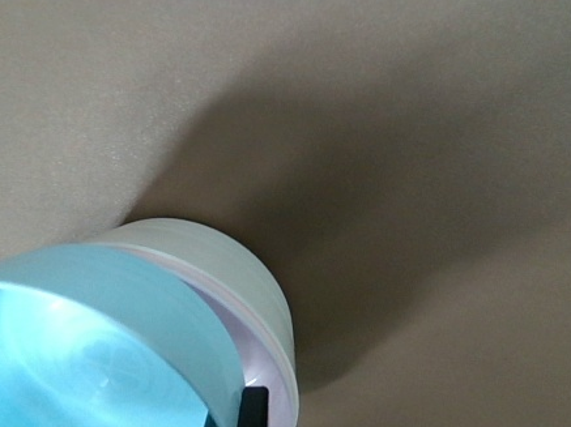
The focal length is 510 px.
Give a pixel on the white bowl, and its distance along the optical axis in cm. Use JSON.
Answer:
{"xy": [226, 259], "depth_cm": 18.4}

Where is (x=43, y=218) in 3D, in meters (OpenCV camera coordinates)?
(-0.109, 0.002, 0.226)

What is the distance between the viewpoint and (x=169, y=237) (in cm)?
18.2

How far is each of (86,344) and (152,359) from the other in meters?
0.03

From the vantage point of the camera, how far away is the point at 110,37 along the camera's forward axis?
7.20 inches

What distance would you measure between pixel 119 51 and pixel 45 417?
13.6 centimetres

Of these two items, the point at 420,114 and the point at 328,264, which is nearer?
the point at 420,114

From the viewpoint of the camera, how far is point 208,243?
18.9 centimetres

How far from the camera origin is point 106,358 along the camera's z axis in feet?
0.59

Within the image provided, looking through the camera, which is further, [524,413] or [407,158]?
[524,413]

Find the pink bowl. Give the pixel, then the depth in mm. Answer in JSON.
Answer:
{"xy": [260, 353], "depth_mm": 168}

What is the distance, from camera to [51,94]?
198mm

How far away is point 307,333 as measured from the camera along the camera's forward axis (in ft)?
0.73

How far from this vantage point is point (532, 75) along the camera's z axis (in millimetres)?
160

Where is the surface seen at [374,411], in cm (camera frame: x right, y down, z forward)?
(4.2, 9.3, 23.4)

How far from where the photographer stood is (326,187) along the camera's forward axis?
7.52 inches

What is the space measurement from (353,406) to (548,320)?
3.73 inches

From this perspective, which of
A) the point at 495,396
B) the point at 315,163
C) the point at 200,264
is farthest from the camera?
the point at 495,396

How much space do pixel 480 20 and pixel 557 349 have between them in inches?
5.11
